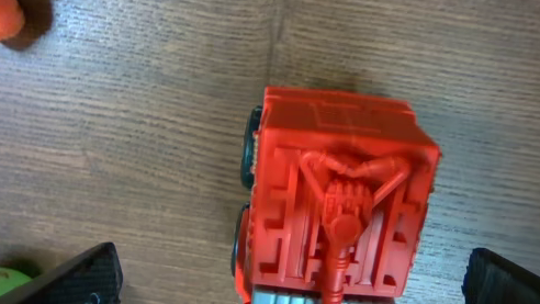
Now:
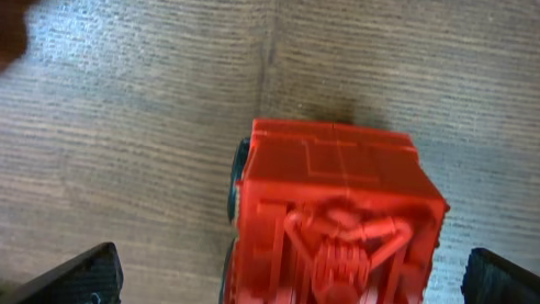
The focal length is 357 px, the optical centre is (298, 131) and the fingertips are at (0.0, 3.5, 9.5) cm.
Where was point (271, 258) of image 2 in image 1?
[286, 196]
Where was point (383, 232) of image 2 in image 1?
[385, 169]
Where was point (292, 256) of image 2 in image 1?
[304, 194]
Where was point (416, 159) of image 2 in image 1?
[413, 119]
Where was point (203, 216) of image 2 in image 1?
[215, 185]
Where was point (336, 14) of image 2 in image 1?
out of view
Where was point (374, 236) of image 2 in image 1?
[377, 173]
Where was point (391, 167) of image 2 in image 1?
[391, 123]
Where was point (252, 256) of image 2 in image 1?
[270, 195]
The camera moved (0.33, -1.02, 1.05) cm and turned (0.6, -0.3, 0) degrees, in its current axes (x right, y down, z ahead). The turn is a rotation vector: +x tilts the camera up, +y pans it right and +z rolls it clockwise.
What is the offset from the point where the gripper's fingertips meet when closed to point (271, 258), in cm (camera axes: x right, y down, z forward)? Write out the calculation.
In image 1: (286, 196)
Lens distortion: small
Without the rotation = (286, 196) rotated by (-0.6, 0.3, 0) degrees = (288, 200)
Shift in y = 200 - 258 = -58 px
Pixels from centre = 200 - 131 = 69 px
Depth = (focal length × move down - pixels from centre × move ahead) / shift = (357 × (-1.02) - 69 × 1.05) / (-58) = (-364.14 - 72.45) / (-58) = -436.59 / (-58) = 7.5 cm
Right of the camera = (x - centre x) × depth / focal length = (271 - 298) × 7.5 / 357 = -0.6 cm
Down from the camera = (y - centre y) × depth / focal length = (258 - 131) × 7.5 / 357 = 2.7 cm
Offset = (right, down, depth) - fingertips = (-0.6, 2.7, 7.5) - (0.0, 3.5, 9.5) = (-0.6, -0.8, -2.0) cm
Between the fingers? maybe
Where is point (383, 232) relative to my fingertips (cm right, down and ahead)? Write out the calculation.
In image 1: (385, 169)
Lens distortion: small
Without the rotation = (385, 169) rotated by (-0.6, 0.3, 0) degrees = (387, 173)
Shift in y = 173 - 232 = -59 px
Pixels from centre = 173 - 131 = 42 px
Depth = (focal length × move down - pixels from centre × move ahead) / shift = (357 × (-1.02) - 42 × 1.05) / (-59) = (-364.14 - 44.1) / (-59) = -408.24 / (-59) = 6.9 cm
Right of the camera = (x - centre x) × depth / focal length = (383 - 298) × 6.9 / 357 = 1.6 cm
Down from the camera = (y - centre y) × depth / focal length = (232 - 131) × 6.9 / 357 = 2.0 cm
Offset = (right, down, depth) - fingertips = (1.6, 2.0, 6.9) - (0.0, 3.5, 9.5) = (1.6, -1.5, -2.6) cm
Between the fingers? no
